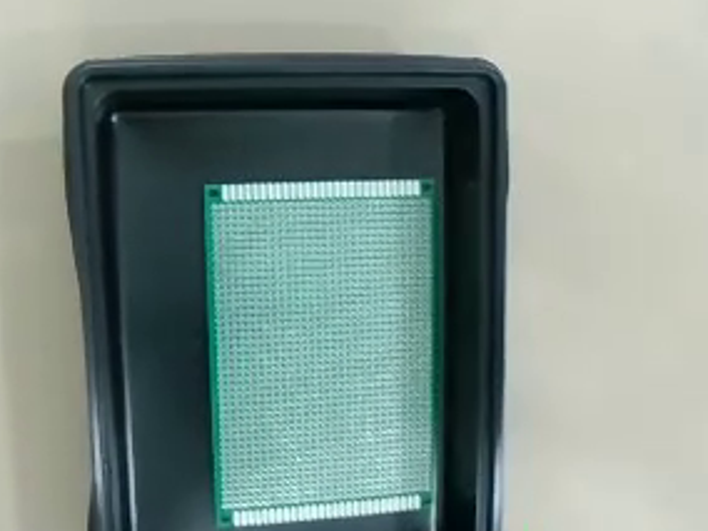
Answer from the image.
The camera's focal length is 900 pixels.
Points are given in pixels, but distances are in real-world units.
Q1. Length of the straight line joining the point at x=425, y=155 and the point at x=380, y=527? Reply in plain English.
A1. The estimated distance from the point at x=380, y=527 to the point at x=425, y=155 is 13.4 cm.

Q2. Looking at this photo, what's the depth of the point at x=425, y=155? Reply in plain English.
A2. The camera depth at the point at x=425, y=155 is 31.0 cm.

Q3. Checking: how far is the point at x=90, y=43 from the point at x=78, y=442? Reply in plain English.
A3. Measured point to point, the point at x=90, y=43 and the point at x=78, y=442 are 13.4 cm apart.

